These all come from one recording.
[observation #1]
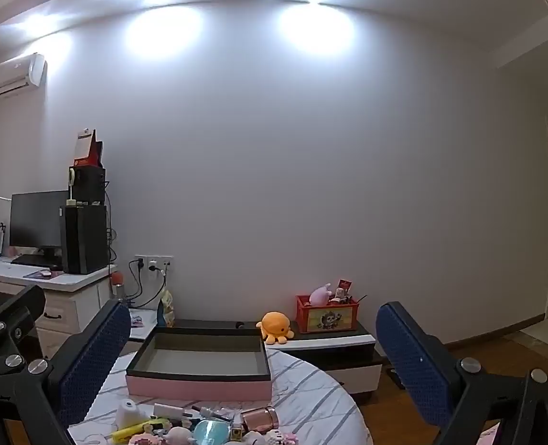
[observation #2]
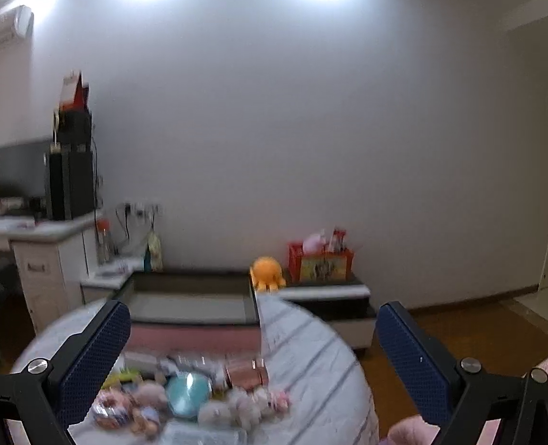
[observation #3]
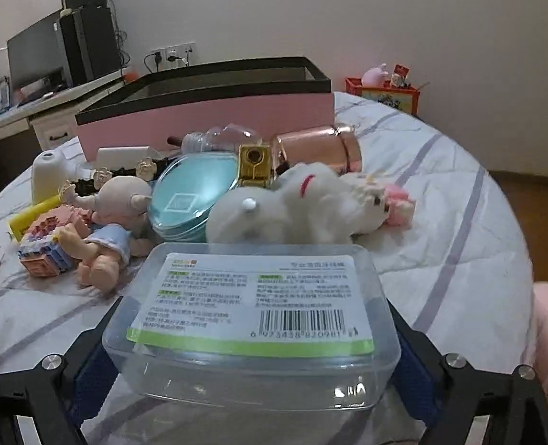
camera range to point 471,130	141 cm.
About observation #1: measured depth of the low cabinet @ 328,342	139 cm.
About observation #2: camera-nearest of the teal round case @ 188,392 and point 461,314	The teal round case @ 188,392.
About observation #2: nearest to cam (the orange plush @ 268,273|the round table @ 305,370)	The round table.
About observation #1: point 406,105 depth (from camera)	178 cm.
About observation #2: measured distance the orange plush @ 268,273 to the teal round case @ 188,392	109 cm.
